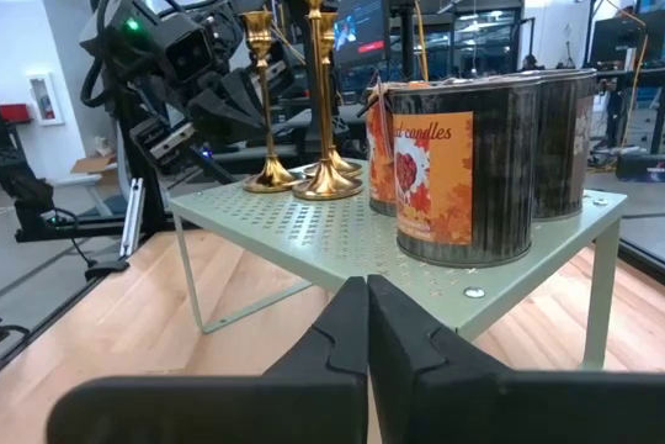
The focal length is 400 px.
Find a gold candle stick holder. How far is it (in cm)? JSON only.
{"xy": [275, 180], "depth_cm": 39.4}
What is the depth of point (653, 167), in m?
3.185
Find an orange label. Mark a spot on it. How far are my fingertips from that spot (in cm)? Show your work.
Where the fingertips would meet: pixel (369, 292), depth ≈ 10.9 cm
Orange label: pixel (434, 136), depth ≈ 17.1 cm
Ahead = object depth - fingertip depth = 17.1 - 10.9 = 6.2 cm
Right of the fingertips ≈ 3.4 cm
Down from the fingertips ≈ -5.6 cm
Distance = √(ahead² + right² + down²) = √(6.2² + 3.4² + (-5.6)²) = 9.0 cm
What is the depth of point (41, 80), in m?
3.231
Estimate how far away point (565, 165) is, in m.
0.232
